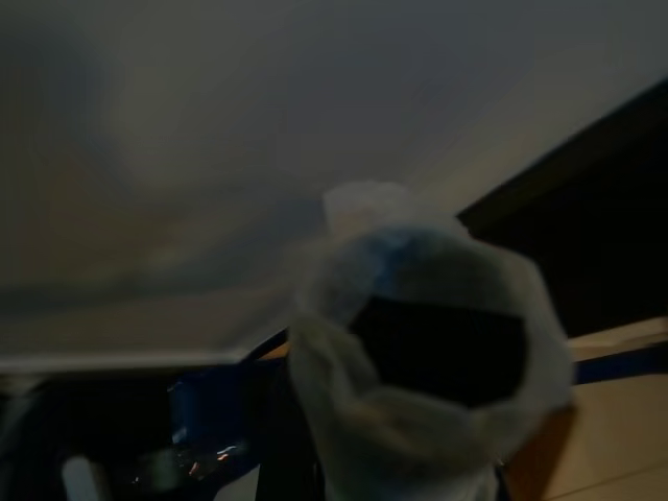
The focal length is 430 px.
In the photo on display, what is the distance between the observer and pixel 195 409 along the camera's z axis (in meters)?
0.580

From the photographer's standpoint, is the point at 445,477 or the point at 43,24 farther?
the point at 43,24

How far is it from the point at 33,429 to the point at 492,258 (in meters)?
0.570

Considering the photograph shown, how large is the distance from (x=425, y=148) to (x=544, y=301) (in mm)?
166

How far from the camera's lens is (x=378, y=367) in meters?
0.081

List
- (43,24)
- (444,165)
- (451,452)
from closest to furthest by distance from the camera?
1. (451,452)
2. (43,24)
3. (444,165)

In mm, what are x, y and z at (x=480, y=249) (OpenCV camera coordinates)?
(29, 1, 89)

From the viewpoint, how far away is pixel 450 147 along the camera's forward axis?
0.777 feet

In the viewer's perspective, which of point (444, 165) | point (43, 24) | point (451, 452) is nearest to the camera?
point (451, 452)

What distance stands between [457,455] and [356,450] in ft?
0.054

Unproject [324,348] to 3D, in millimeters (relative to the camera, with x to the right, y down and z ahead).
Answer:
(-3, 18, 77)

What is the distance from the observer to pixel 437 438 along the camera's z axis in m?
0.068

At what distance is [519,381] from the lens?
0.071m

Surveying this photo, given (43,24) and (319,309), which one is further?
(43,24)

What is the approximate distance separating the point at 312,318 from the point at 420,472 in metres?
0.032

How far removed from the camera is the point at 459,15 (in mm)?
162

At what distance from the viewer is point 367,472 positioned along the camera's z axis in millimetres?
73

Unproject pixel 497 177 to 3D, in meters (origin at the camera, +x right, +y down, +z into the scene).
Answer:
(0.102, -0.045, 0.278)

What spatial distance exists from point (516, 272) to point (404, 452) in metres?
0.039

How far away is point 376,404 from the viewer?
70mm

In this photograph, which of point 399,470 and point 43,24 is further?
point 43,24

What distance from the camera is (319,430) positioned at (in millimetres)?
76
